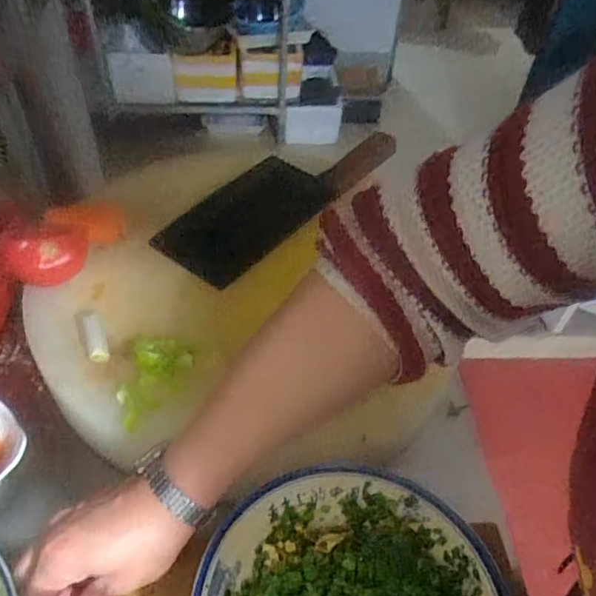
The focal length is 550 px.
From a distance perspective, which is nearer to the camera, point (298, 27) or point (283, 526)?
point (283, 526)

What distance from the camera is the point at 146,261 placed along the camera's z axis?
54.2 cm

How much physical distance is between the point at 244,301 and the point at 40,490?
247 mm

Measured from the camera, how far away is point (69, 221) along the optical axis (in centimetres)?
53.3

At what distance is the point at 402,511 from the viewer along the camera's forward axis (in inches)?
14.72

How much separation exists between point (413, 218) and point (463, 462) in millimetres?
316

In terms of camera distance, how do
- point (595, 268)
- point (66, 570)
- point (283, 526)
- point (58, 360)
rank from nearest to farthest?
1. point (595, 268)
2. point (66, 570)
3. point (283, 526)
4. point (58, 360)

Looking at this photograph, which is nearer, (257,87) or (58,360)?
(58,360)

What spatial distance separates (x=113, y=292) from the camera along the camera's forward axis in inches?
20.47

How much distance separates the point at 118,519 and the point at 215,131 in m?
2.463

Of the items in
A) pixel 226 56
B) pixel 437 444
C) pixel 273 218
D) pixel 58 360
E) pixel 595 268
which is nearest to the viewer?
pixel 595 268

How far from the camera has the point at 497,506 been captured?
52.0 cm

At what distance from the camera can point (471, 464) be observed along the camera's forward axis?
0.524 m

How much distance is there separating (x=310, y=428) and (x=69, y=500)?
9.68 inches

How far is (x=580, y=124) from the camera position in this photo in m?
0.242

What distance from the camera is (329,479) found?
375mm

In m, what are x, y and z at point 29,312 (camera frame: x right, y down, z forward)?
(-0.238, 0.014, 0.485)

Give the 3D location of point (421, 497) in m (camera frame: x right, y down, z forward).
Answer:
(0.085, 0.137, 0.369)

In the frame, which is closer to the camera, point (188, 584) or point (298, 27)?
point (188, 584)

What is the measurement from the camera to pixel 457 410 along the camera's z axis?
1.734 ft

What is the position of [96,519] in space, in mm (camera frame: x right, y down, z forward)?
(-123, 136, 323)

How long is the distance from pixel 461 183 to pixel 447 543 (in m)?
0.233

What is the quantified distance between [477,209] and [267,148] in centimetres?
262.9
